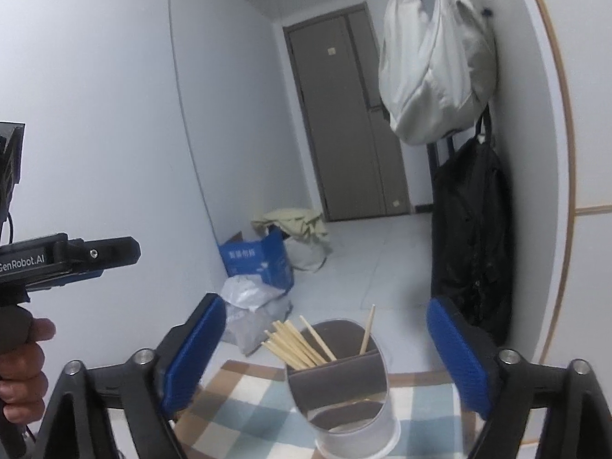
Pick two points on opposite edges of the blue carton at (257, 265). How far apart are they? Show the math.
True size ≈ 35.8 cm
Endpoints: (227, 274), (287, 258)
Apparent size = √((287 - 227)² + (274 - 258)²) = 62 px
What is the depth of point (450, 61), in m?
0.319
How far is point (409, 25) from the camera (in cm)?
42.6
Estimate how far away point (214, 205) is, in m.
1.506
